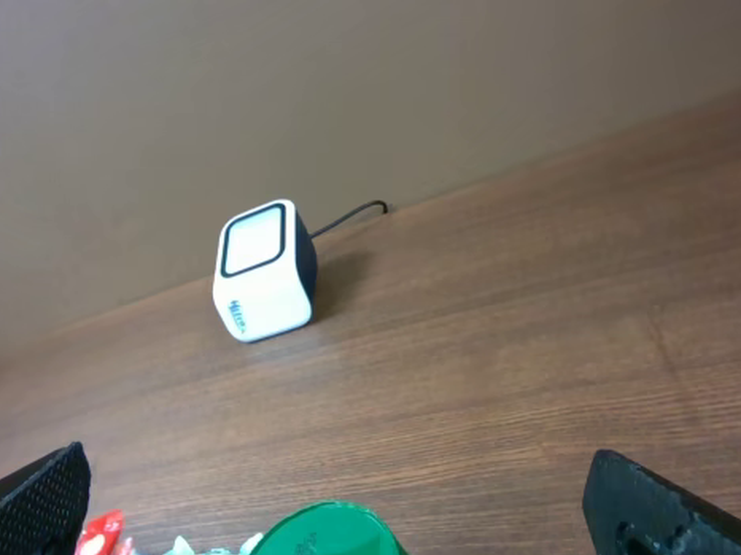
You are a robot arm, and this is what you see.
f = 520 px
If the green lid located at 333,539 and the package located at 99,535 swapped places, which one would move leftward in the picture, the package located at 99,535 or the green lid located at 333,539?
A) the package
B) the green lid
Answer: B
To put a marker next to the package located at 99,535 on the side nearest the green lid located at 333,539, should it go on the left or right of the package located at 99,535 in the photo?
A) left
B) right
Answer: B
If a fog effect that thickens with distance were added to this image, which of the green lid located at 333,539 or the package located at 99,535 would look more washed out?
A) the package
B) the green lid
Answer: A
